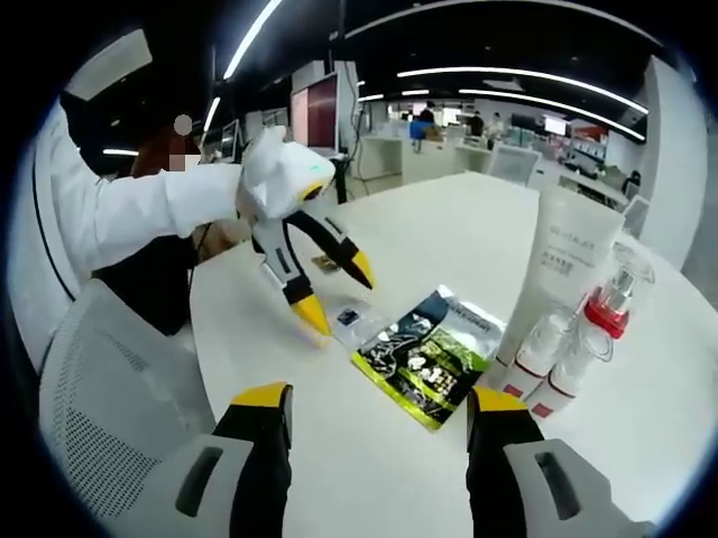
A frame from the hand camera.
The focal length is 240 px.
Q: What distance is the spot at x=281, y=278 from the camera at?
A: 21.2 centimeters
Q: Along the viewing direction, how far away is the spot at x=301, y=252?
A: 42.6 centimeters
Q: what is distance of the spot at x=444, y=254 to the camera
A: 39.4 centimeters
